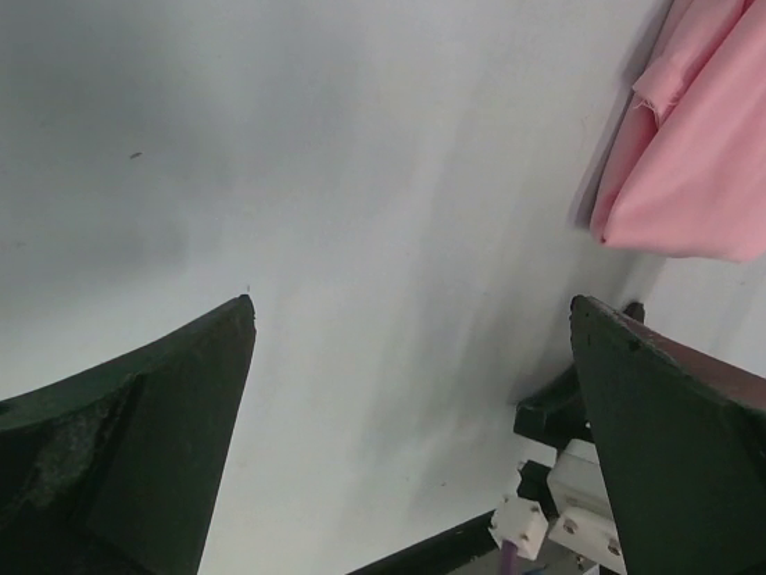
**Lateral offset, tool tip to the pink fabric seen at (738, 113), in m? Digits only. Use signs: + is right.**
+0.175

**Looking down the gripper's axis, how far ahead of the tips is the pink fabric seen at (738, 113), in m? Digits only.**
0.151

